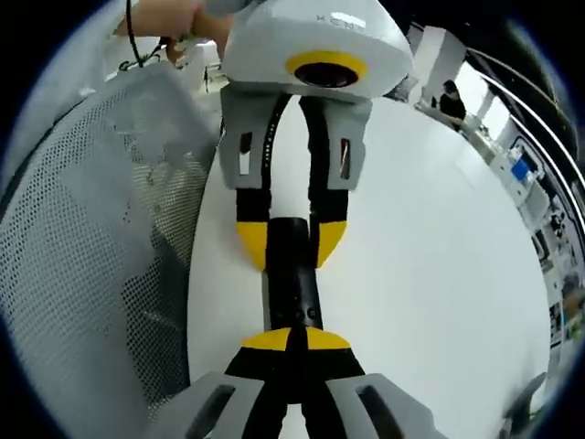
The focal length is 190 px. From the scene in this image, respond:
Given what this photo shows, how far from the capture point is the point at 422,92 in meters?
1.844

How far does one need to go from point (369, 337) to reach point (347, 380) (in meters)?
0.102

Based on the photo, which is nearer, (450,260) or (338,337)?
(338,337)

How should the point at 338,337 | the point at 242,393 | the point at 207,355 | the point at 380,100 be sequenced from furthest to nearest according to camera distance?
the point at 380,100 → the point at 207,355 → the point at 338,337 → the point at 242,393

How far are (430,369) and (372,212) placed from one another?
18.7 centimetres

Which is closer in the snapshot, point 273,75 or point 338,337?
point 273,75

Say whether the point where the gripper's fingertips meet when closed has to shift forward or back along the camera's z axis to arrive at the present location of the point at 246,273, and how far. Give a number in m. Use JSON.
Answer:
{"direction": "forward", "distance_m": 0.025}

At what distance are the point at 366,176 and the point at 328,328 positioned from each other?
0.200m

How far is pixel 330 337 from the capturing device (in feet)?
0.298

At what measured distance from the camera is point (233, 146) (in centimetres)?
10.5

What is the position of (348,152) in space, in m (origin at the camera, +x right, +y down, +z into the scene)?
(0.036, -0.053, 0.115)

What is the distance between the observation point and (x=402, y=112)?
51.2 cm

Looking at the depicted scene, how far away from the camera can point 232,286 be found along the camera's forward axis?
14.5 cm

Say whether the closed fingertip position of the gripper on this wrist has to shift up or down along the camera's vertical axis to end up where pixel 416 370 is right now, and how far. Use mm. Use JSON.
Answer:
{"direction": "down", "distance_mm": 73}

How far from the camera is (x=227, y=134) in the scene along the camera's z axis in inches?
3.99

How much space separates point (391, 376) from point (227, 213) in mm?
217

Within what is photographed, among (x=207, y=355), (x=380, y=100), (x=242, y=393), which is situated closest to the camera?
(x=242, y=393)

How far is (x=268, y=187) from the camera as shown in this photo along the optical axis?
125 mm

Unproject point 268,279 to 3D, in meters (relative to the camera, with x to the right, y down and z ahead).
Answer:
(-0.020, 0.037, 0.151)

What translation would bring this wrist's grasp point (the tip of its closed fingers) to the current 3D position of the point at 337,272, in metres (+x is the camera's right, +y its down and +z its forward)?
(0.028, -0.021, 0.037)

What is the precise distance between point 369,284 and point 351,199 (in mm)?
101

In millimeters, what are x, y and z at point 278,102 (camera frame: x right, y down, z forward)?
(-9, -77, 95)

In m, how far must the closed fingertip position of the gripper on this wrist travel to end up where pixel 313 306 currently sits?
0.010

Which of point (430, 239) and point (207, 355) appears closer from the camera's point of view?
point (207, 355)

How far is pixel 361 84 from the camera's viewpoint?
0.060 m

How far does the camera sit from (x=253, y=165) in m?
0.113

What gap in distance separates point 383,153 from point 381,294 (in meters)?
0.252
